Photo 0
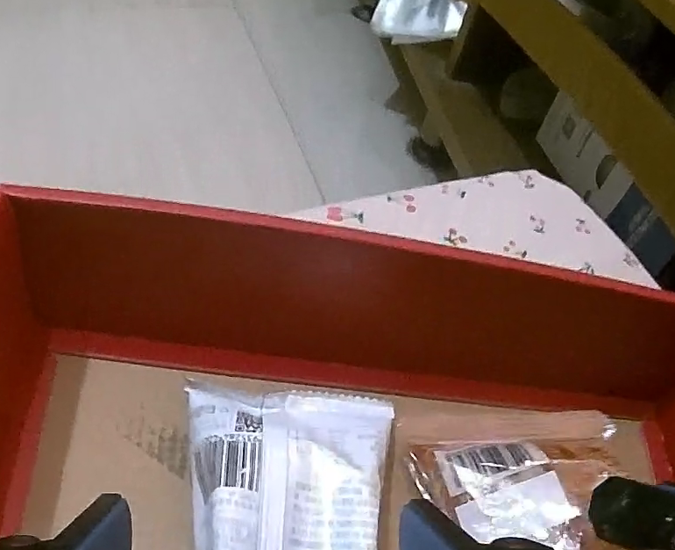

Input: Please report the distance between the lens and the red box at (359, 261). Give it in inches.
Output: 8.0 in
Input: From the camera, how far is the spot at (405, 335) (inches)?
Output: 9.0 in
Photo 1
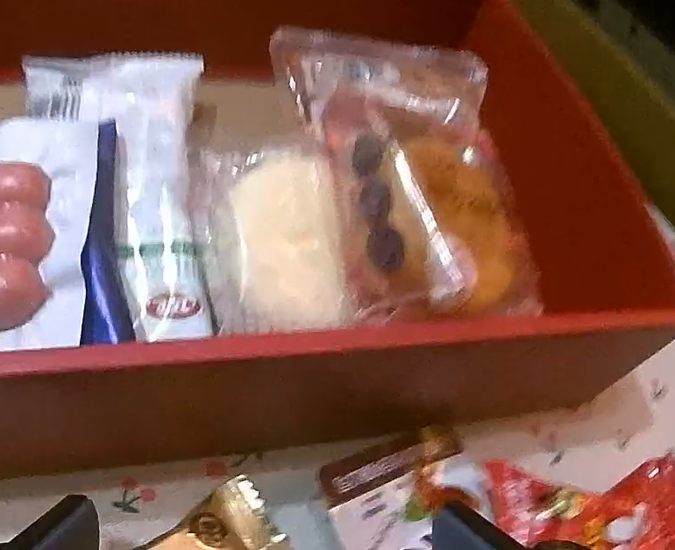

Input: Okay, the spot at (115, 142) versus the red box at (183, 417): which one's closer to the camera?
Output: the red box at (183, 417)
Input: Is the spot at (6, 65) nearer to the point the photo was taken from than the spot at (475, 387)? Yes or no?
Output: no
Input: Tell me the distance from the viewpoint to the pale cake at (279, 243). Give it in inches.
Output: 7.1 in
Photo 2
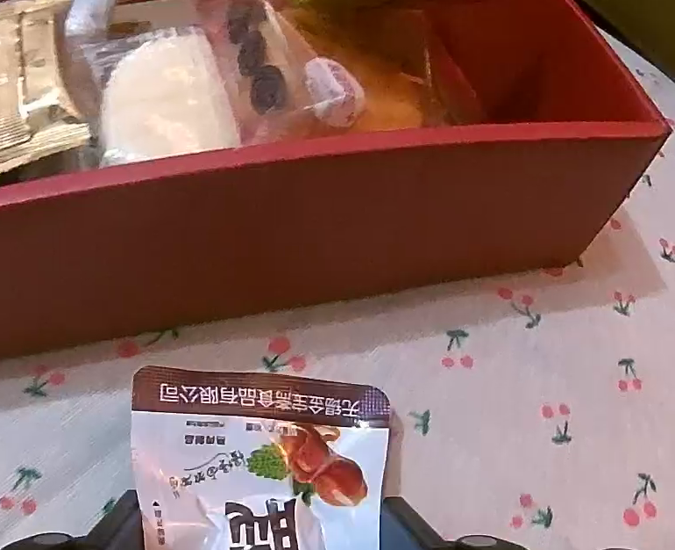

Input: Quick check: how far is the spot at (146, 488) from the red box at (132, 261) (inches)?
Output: 2.1 in
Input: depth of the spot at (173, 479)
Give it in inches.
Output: 5.4 in
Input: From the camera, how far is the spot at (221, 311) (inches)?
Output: 7.2 in
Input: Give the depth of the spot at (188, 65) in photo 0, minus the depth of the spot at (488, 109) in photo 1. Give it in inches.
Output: 23.3 in
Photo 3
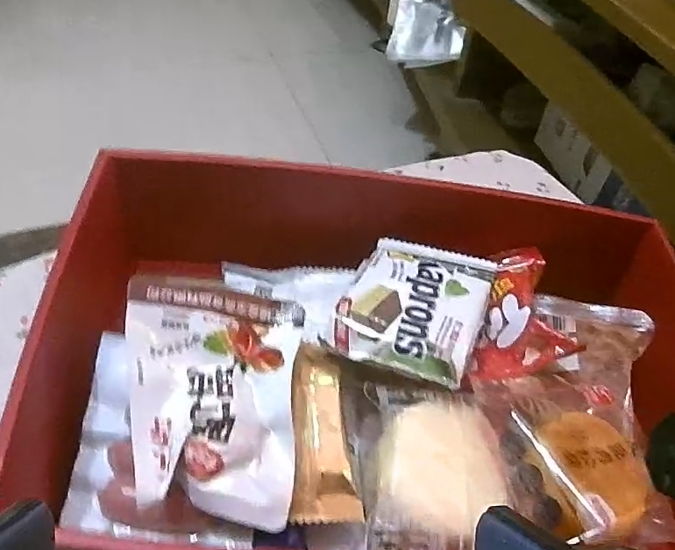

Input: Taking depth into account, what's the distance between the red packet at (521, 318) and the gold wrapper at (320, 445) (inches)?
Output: 4.2 in
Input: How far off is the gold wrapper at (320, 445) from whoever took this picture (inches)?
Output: 8.9 in
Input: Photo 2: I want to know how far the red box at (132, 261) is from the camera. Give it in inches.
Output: 6.0 in
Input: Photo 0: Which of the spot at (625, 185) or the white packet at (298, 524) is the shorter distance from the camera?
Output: the white packet at (298, 524)
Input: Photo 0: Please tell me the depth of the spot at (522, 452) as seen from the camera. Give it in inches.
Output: 8.1 in
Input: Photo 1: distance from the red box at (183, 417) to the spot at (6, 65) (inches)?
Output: 7.3 in
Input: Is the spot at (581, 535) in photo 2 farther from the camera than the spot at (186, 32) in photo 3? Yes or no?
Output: no
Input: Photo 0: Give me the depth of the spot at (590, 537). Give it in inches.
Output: 7.5 in
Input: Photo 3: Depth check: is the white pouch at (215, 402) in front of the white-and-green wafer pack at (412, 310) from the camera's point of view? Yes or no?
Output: yes
